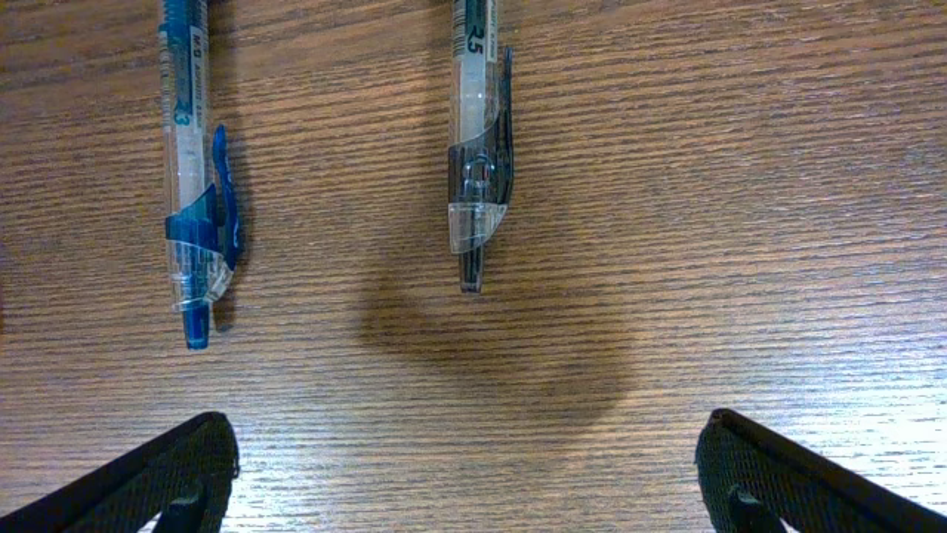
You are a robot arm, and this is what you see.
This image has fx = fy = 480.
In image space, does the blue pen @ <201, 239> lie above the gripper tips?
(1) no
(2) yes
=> (2)
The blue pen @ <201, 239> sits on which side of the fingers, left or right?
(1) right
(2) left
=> (2)
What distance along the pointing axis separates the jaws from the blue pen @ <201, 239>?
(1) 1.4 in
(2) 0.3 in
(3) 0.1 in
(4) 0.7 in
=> (1)
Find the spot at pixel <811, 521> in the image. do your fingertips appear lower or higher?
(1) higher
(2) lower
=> (1)
